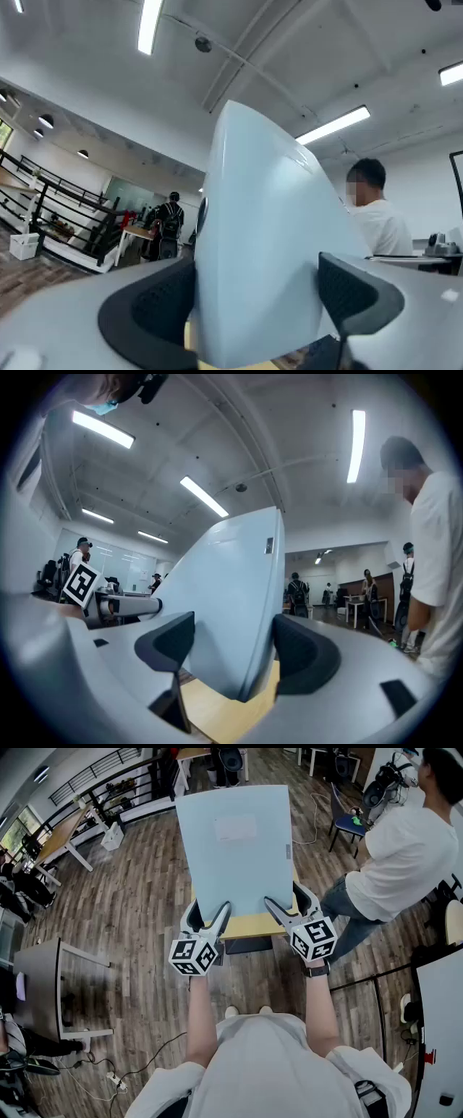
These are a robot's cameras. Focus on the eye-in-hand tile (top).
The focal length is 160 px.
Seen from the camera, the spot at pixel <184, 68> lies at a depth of 8.5 ft.
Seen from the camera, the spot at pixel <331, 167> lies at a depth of 11.6 ft.
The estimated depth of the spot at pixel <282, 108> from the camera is 9.1 ft.
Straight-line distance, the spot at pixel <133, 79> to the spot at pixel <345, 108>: 13.5 ft.
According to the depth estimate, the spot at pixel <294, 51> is 5.6 ft from the camera.
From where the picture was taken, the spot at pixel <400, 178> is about 6.6 ft away.
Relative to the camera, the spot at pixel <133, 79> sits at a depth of 8.8 ft.
